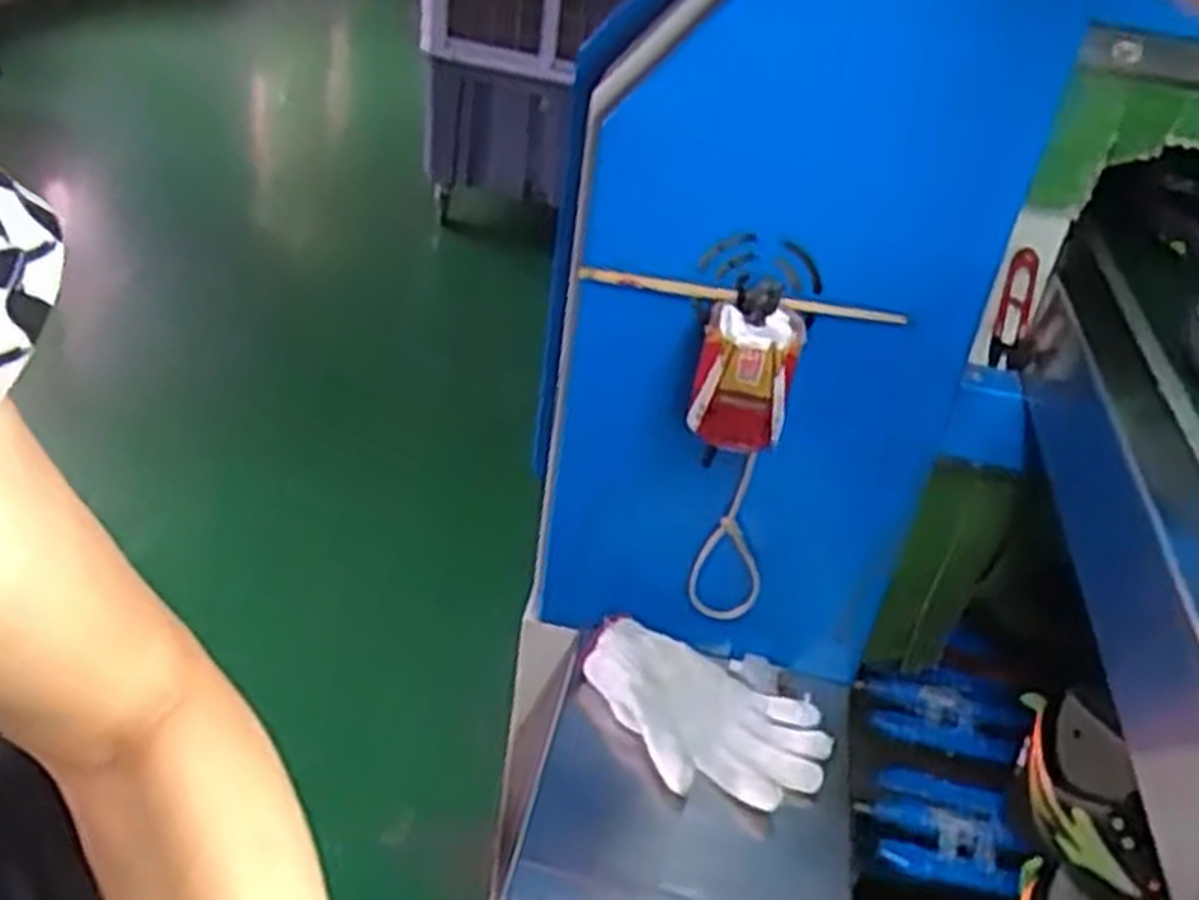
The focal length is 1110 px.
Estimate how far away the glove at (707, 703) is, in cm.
86.5
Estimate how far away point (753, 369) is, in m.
0.733
